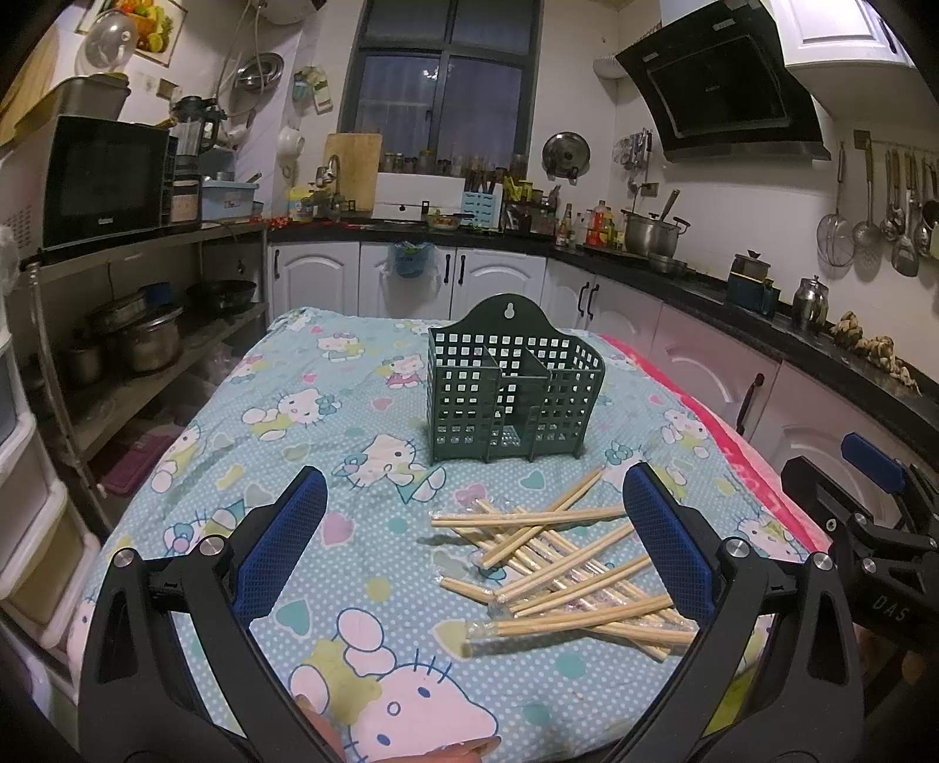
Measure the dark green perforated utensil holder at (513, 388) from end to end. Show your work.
Actual span ≈ 17.4 cm
Edge pixels: (514, 294), (517, 456)
Span in pixels = √((517 − 514)² + (456 − 294)²) = 162 px
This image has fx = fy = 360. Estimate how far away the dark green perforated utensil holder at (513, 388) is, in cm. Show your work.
Depth = focal length × actual span ÷ span in pixels = 360 × 17.4 ÷ 162 = 38.7 cm
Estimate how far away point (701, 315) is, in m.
0.654
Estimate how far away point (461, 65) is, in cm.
163.2
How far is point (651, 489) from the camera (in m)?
0.091
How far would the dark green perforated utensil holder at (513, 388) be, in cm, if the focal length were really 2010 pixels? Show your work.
Depth = focal length × actual span ÷ span in pixels = 2010 × 17.4 ÷ 162 = 215.9 cm
